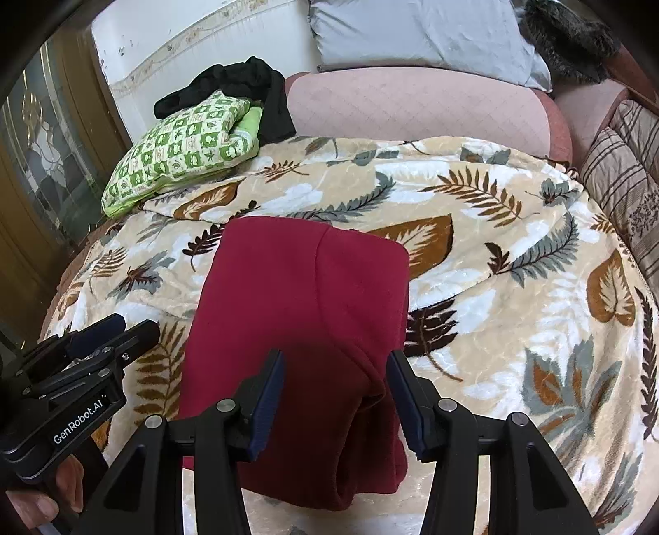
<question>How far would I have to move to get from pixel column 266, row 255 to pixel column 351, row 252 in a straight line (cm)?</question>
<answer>About 7.8 cm</answer>
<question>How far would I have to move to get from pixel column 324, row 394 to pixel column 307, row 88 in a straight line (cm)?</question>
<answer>About 63.5 cm</answer>
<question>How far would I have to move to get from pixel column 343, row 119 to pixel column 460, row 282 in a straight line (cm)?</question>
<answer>About 44.5 cm</answer>
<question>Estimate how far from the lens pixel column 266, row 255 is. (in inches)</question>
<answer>About 9.0 in</answer>
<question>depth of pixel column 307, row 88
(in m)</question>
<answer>About 0.461 m</answer>
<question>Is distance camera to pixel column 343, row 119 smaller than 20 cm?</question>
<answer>Nope</answer>
